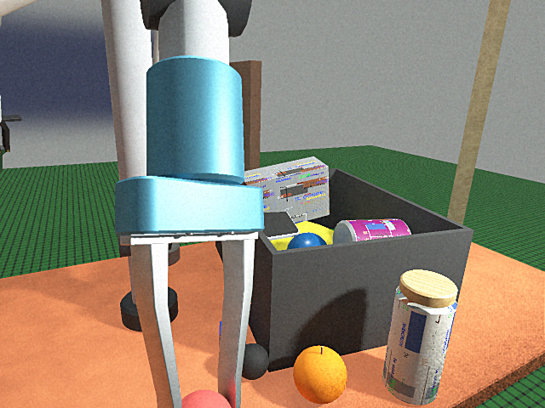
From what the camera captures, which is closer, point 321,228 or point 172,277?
point 172,277

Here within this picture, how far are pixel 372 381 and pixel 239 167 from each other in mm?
364

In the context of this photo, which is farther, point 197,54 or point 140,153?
point 140,153

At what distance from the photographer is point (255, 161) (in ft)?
9.413

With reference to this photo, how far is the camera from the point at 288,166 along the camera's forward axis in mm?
677

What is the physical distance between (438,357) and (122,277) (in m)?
0.548

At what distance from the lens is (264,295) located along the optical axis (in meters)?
0.458

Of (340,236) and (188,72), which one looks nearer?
(188,72)

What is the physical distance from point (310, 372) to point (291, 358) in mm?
71

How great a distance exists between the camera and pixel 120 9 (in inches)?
14.99

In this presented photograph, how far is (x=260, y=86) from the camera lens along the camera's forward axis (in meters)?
2.701

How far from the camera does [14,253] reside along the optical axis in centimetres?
211.4

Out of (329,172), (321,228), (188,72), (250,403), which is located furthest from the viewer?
(329,172)

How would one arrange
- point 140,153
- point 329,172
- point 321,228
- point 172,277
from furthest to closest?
point 329,172, point 321,228, point 172,277, point 140,153

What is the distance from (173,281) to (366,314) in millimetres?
363

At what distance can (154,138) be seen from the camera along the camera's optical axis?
228 mm

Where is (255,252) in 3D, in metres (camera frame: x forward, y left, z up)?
(0.483, 0.022, -0.066)

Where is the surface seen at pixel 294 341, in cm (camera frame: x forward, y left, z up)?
(46.3, -2.8, -17.8)

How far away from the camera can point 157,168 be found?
22.4cm

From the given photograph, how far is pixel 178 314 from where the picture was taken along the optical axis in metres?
0.577

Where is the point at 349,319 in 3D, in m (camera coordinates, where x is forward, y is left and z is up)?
(0.482, -0.104, -0.155)

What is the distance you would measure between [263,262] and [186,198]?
24.6 centimetres

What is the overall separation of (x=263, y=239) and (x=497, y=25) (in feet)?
6.416
